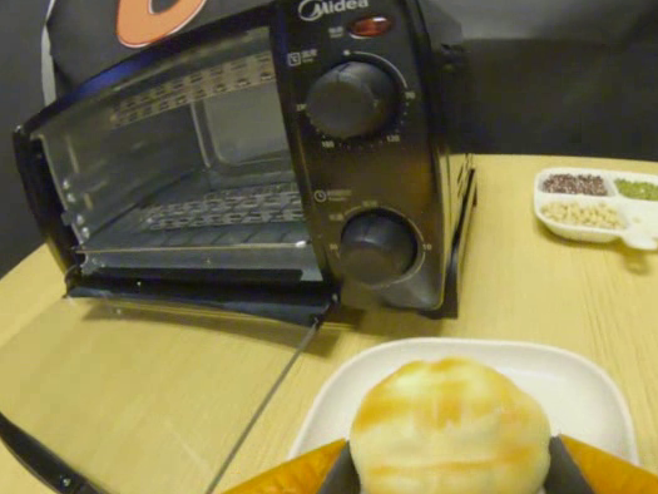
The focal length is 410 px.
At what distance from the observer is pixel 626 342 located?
18.3cm

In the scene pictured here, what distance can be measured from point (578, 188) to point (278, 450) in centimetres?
37.2

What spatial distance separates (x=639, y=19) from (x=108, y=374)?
78.6 cm

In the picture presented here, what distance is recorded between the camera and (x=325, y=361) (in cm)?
23.5

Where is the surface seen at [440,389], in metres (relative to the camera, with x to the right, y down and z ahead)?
(0.035, 0.053, 0.121)

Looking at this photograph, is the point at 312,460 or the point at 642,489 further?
the point at 312,460

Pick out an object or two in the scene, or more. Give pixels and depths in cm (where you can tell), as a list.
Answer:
- white plate (573, 396): 15.9 cm
- glass door (139, 384)
- electric oven (241, 158): 44.3 cm
- bun (449, 449): 10.3 cm

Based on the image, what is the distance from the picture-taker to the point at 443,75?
0.582 ft

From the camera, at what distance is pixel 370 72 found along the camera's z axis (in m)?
0.15

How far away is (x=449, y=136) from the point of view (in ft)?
0.63

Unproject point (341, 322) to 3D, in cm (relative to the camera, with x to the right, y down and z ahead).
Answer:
(0.7, 5.7, 26.5)

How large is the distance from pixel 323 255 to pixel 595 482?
0.17 meters

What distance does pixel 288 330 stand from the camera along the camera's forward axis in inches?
10.64

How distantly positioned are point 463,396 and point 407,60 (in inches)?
5.64

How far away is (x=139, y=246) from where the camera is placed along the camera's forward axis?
34.6 cm

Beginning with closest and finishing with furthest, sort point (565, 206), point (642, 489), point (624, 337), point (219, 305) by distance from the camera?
point (642, 489) < point (624, 337) < point (219, 305) < point (565, 206)

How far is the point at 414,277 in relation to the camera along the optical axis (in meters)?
0.20
